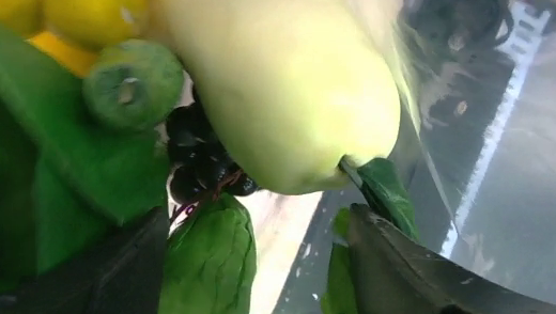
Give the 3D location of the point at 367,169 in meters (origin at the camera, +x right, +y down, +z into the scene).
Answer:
(0.028, 0.004, 0.145)

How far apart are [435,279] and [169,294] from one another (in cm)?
8.9

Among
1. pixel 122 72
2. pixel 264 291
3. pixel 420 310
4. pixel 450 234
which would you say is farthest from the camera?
pixel 450 234

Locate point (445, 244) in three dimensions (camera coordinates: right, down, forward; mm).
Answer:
(144, 75, 404)

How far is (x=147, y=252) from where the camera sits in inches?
4.78

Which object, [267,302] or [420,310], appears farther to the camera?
[267,302]

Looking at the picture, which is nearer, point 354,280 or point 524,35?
point 354,280

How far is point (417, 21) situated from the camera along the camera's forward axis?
0.369 m

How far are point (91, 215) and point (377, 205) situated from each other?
0.084 m

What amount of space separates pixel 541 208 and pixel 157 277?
40.3 cm

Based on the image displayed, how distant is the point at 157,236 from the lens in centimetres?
13.3

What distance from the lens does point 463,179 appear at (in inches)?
15.74

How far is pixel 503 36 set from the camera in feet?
1.287

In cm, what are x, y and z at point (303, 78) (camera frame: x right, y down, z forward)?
(0.7, -2.4, 13.9)

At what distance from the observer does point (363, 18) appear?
1.182 feet

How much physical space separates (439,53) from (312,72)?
10.72 inches

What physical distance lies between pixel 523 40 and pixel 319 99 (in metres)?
0.336

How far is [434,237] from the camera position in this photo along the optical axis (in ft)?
1.311

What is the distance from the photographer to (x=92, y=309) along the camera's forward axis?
82 mm

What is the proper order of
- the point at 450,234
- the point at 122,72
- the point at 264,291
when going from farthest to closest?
the point at 450,234 → the point at 264,291 → the point at 122,72

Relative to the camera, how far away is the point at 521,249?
0.428 meters

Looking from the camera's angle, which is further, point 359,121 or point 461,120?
point 461,120

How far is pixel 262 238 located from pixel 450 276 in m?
0.278
